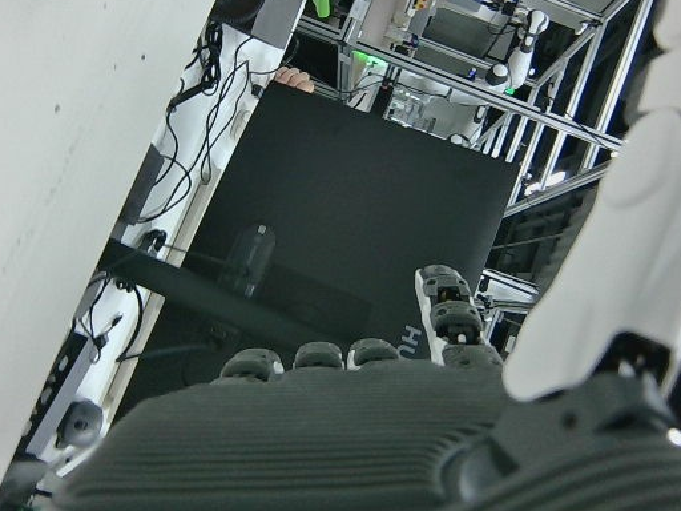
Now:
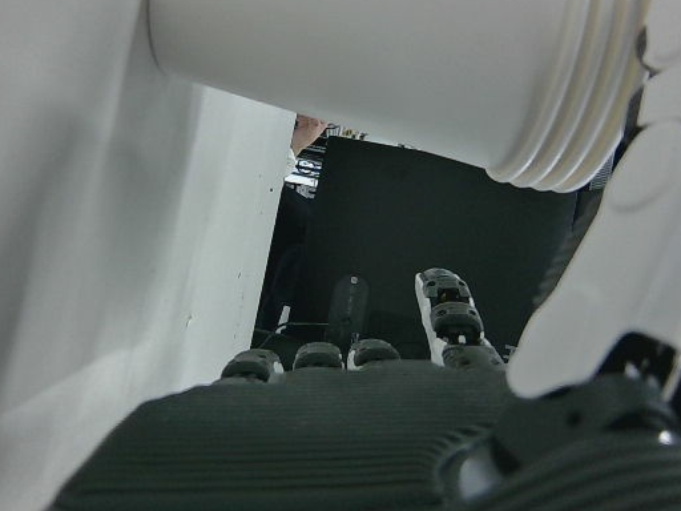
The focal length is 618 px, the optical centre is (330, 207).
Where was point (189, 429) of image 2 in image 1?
on the gripper
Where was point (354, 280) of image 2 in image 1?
[262, 229]
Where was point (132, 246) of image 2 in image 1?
out of view
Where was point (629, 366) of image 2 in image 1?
on the gripper
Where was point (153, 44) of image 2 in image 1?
out of view
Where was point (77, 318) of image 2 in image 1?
out of view
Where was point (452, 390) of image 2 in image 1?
on the gripper
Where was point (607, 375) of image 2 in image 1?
on the gripper
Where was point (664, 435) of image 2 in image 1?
on the gripper
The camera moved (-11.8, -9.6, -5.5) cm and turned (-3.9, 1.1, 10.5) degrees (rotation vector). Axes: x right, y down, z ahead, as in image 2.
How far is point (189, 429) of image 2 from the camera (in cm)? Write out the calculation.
Match in image 1: it moves with the camera, so can't triangulate
Depth ≈ 8.8 cm
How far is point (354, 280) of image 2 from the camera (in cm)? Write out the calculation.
Match in image 1: (262, 229)
Lens distortion: small
Corrected for the turn = (262, 229) rotated by (3.9, -1.1, -10.5) degrees = (251, 200)
Shift in x = 251 − 354 = -103 px
Pixels from centre = 251 − 330 = -79 px
Depth = (focal length × move right − pixels from centre × move ahead) ÷ shift = (618 × (-11.8) − (-79) × (-5.5)) ÷ (-103) = (-7292.4 − 434.5) ÷ (-103) = -7726.9 ÷ (-103) = 75.0 cm
